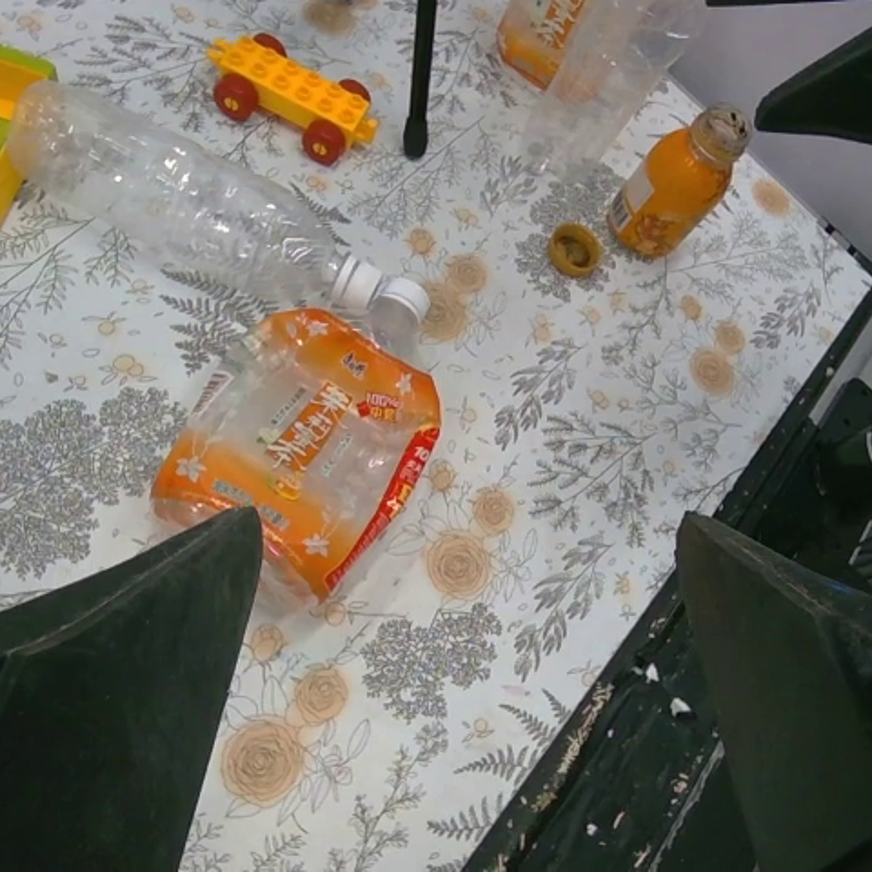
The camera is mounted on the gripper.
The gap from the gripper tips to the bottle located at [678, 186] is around 0.428 metres.
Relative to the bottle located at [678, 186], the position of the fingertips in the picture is lower.
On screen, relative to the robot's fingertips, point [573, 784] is lower.
